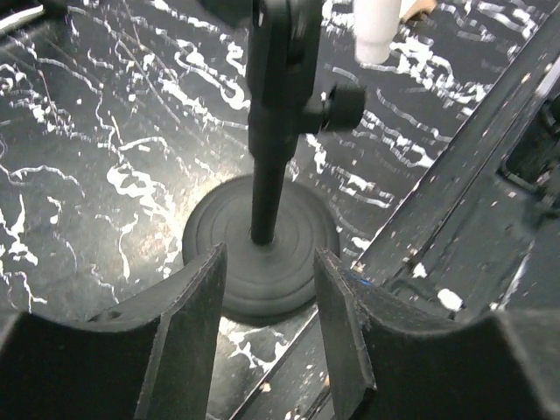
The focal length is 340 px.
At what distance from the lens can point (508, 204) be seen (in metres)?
0.29

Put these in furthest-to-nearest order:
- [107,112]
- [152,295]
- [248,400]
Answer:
[107,112] → [248,400] → [152,295]

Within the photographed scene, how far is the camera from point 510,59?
1.243 ft

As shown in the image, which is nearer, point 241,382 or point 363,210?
point 241,382

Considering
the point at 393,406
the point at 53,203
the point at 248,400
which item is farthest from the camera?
the point at 53,203

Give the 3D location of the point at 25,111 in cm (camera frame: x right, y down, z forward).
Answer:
(-23.0, -9.4, 31.4)

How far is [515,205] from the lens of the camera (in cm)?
28.8

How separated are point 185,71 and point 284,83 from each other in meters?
0.27

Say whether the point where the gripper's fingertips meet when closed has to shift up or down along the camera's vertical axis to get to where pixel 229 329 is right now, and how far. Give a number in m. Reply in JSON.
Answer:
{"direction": "down", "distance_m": 0.060}

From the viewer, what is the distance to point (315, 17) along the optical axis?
0.10m

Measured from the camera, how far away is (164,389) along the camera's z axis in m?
0.07

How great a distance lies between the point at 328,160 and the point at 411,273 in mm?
116

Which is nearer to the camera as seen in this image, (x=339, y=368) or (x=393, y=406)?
(x=393, y=406)

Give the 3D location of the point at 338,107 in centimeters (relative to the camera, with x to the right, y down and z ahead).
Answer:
(2.5, -4.1, 13.2)

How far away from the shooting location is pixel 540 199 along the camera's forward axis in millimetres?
290

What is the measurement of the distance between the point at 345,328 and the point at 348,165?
0.742ft

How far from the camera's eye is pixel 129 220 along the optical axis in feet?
0.87

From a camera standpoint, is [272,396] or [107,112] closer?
[272,396]

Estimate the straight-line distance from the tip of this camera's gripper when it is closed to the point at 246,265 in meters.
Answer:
0.11

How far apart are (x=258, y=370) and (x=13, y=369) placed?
20.6 centimetres

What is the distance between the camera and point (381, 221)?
27.4cm

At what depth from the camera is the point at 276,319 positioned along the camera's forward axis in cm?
23.5

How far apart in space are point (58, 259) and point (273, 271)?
15.8cm

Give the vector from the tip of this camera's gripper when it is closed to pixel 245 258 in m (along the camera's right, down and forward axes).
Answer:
(-0.019, 0.016, 0.105)

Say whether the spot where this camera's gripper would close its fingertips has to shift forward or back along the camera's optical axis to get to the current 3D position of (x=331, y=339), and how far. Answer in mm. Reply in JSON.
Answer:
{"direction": "back", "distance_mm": 39}

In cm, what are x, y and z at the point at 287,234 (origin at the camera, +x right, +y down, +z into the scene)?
(1.1, 1.6, 26.5)

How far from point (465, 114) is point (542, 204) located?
0.11 m
